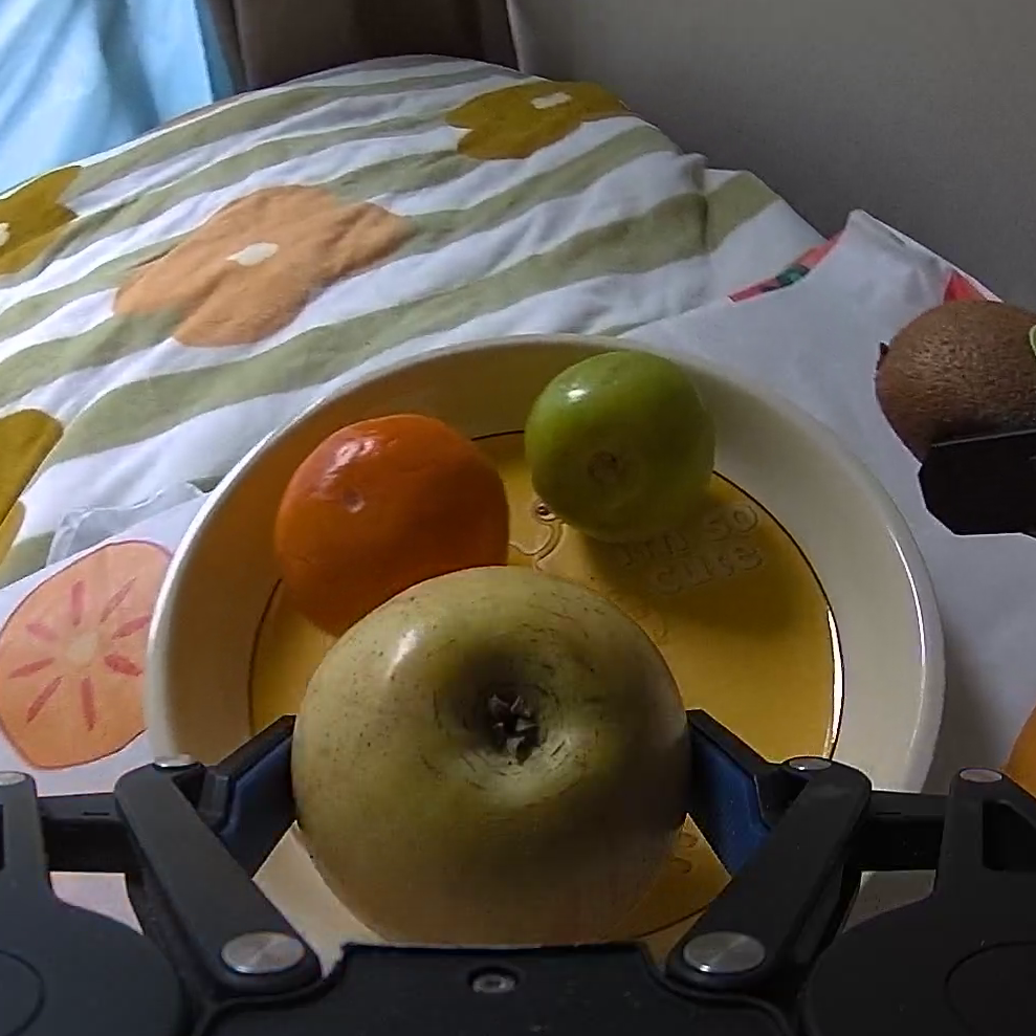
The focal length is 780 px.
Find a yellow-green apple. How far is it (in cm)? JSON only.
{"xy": [492, 758], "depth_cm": 10.8}
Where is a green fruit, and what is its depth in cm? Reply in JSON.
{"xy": [618, 443], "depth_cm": 20.1}
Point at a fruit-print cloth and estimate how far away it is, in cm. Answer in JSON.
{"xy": [1032, 622], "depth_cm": 20.5}
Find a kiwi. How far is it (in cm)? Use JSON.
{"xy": [1000, 380], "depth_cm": 12.0}
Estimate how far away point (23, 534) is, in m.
0.490
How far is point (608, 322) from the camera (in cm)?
58.1
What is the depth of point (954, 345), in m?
0.128
